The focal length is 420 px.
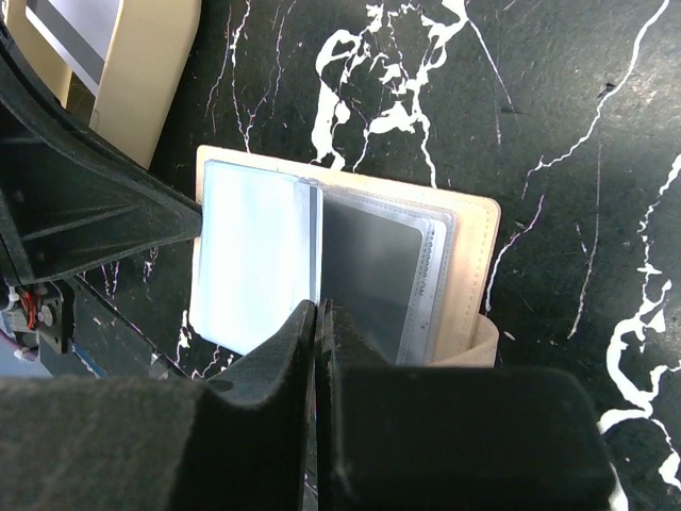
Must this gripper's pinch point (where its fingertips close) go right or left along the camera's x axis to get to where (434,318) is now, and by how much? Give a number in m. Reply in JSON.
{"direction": "right", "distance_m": 0.043}

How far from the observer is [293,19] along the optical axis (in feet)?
0.57

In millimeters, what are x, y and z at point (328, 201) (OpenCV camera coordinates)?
(-5, -24, 175)

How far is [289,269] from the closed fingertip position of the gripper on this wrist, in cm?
4.6

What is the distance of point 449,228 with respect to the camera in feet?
0.48

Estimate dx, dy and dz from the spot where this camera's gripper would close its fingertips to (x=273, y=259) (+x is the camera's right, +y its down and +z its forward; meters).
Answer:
(-0.023, -0.017, 0.046)

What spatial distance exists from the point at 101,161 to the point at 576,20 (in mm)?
181

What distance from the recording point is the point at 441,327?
0.15m

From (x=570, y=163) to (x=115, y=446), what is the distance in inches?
5.46

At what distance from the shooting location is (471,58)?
13.9cm

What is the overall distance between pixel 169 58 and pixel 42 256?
0.11 metres

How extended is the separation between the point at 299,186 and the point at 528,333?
0.350 ft

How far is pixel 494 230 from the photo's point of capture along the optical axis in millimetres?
142

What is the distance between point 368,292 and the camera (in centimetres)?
16.8

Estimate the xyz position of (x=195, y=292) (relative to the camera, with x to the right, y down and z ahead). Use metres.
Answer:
(-0.084, 0.019, 0.239)

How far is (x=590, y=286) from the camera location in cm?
13.1

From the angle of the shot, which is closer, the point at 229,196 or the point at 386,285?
the point at 386,285

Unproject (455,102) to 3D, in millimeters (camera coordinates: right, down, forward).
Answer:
(40, -54, 144)

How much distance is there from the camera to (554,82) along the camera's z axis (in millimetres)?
127

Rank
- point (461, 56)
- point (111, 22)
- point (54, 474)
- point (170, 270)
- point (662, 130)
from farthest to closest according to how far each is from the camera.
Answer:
point (170, 270)
point (111, 22)
point (461, 56)
point (662, 130)
point (54, 474)

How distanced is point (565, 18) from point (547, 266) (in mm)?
75

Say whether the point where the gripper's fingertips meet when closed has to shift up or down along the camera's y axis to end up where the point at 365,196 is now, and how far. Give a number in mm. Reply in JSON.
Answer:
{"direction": "up", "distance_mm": 42}

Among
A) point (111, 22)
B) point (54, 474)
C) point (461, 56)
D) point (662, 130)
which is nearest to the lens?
point (54, 474)

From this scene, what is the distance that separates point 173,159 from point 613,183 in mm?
212

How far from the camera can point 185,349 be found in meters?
0.26

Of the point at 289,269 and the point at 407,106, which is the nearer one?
the point at 407,106

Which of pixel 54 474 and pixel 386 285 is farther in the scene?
pixel 386 285
